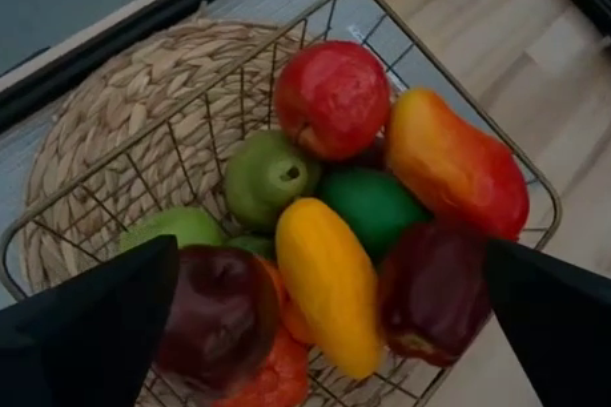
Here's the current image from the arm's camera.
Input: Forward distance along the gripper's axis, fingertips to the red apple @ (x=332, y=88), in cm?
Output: 18.1 cm
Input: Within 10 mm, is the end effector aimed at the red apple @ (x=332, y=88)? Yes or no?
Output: no
